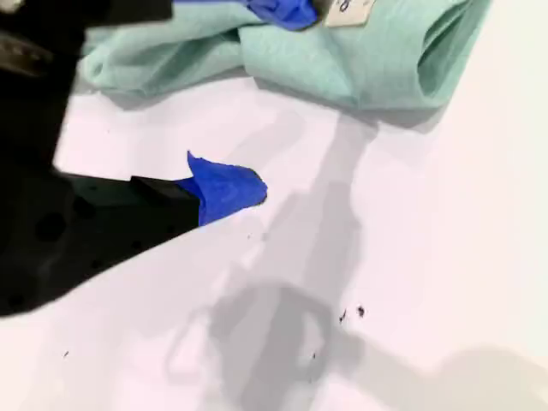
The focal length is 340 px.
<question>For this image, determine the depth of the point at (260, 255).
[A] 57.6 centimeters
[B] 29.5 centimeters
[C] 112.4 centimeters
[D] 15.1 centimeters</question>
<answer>D</answer>
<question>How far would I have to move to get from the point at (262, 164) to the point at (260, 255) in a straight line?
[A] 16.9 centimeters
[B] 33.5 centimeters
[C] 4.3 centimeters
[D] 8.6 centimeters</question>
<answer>C</answer>
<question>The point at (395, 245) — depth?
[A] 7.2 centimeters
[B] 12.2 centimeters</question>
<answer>B</answer>
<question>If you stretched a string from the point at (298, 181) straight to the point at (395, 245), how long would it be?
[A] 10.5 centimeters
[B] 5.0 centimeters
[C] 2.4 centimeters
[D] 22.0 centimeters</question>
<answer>B</answer>
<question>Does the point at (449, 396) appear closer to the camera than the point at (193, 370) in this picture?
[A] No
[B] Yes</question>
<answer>B</answer>
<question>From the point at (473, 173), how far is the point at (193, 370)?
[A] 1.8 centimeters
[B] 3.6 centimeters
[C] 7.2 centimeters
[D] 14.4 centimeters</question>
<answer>D</answer>
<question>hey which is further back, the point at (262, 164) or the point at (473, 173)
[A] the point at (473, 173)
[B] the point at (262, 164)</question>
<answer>B</answer>
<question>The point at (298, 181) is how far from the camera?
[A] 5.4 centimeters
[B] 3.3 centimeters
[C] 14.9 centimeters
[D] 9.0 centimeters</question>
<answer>C</answer>
